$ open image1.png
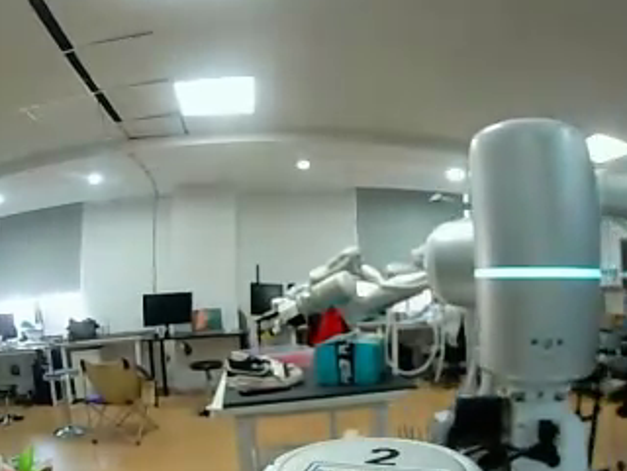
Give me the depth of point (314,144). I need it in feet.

~13.0ft.

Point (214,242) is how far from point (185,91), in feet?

~7.7ft.

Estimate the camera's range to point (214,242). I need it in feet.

~16.1ft.

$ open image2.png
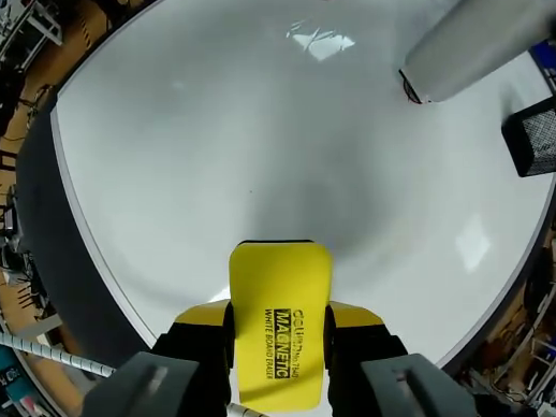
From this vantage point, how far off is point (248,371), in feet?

~0.3ft.

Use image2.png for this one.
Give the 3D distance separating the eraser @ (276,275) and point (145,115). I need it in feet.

~0.6ft.

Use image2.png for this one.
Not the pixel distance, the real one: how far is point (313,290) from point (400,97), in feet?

~0.6ft.

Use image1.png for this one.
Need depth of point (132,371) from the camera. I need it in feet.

~9.5ft.

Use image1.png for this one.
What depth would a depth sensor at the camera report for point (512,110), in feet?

~10.5ft.

